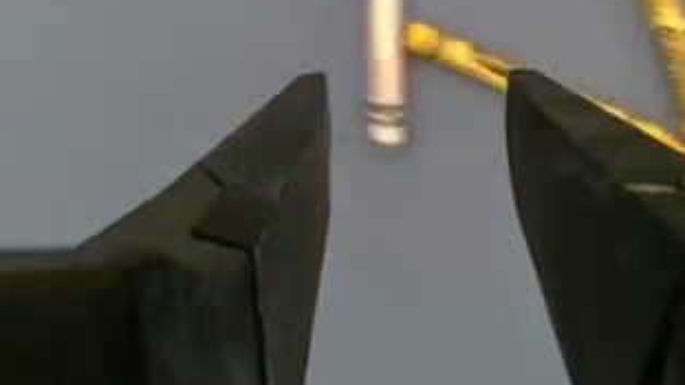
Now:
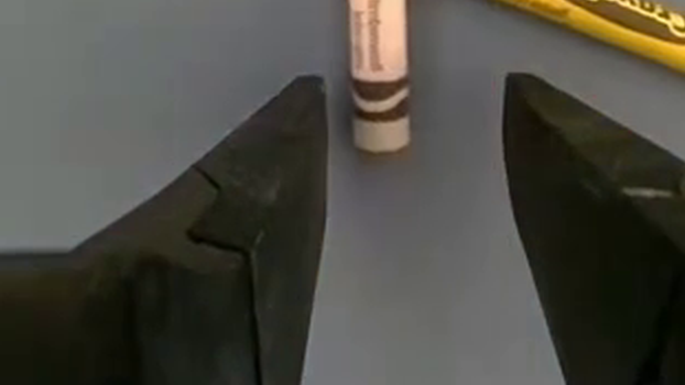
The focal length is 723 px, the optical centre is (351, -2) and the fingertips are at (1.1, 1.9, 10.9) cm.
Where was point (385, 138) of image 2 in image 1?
[391, 136]
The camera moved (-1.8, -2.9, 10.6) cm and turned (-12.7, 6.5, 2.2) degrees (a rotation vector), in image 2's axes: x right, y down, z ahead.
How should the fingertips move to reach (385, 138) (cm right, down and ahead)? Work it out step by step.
Match in image 1: (391, 136)
Lens distortion: small
With the camera's turn undone = (391, 136) rotated by (12.7, -6.5, -2.2) degrees = (311, -26)
Parallax in y = -26 - 138 = -164 px
Pixels from centre = -26 - (-2) = -24 px
Depth = (focal length * move down - pixels from centre * move ahead) / parallax = (723 * (-2.9) - (-24) * 10.6) / (-164) = (-2096.7 - (-254.4)) / (-164) = -1842.3 / (-164) = 11.2 cm
Right of the camera = (x - centre x) * depth / focal length = (385 - 351) * 11.2 / 723 = 0.5 cm
Down from the camera = (y - centre y) * depth / focal length = (138 - (-2)) * 11.2 / 723 = 2.2 cm
Offset = (right, down, depth) - fingertips = (0.5, 2.2, 11.2) - (1.1, 1.9, 10.9) = (-0.6, 0.3, 0.3) cm
Would closing now pinch that exact spot? yes
